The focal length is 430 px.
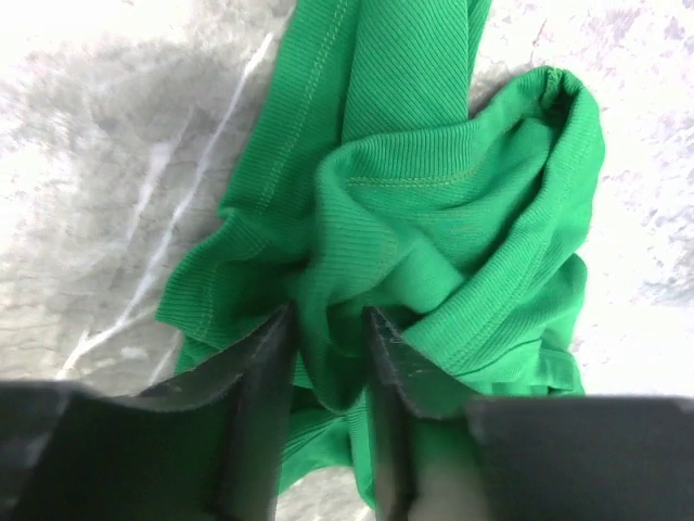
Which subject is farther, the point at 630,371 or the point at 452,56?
the point at 630,371

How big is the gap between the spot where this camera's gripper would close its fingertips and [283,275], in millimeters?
23

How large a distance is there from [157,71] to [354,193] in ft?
0.240

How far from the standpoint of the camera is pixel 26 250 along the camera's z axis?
0.128m

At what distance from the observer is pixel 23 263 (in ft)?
0.423

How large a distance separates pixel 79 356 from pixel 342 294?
0.311ft

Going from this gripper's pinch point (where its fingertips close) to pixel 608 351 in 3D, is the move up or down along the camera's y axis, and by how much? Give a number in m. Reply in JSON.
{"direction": "down", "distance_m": 0.057}

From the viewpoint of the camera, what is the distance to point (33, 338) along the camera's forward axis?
0.138 metres

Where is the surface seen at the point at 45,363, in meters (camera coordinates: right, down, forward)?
(-0.102, 0.034, 0.143)

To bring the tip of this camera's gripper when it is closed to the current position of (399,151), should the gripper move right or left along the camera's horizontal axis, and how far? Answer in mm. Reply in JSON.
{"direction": "right", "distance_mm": 25}

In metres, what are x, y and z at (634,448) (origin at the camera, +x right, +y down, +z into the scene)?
(0.021, 0.014, 0.031)

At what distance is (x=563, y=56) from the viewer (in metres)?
0.206

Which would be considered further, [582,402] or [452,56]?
[452,56]

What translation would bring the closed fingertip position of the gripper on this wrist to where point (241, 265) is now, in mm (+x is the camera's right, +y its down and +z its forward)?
(-31, -17, 0)

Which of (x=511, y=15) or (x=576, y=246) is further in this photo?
(x=576, y=246)

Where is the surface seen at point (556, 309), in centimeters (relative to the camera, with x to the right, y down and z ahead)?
(10.2, 2.2, 20.3)

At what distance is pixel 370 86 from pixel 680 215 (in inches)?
12.43

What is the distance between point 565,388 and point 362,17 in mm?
224

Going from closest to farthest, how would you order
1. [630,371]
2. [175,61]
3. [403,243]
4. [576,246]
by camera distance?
[175,61] → [403,243] → [576,246] → [630,371]

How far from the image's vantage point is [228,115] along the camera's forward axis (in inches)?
5.58

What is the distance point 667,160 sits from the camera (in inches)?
11.35

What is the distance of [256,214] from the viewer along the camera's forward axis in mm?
149

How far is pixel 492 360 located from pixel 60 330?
16.7 centimetres

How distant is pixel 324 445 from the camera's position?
0.663 ft

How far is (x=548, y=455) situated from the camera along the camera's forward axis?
3.1 centimetres

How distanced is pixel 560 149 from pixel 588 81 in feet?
0.225

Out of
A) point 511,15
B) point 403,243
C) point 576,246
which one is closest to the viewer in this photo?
point 403,243
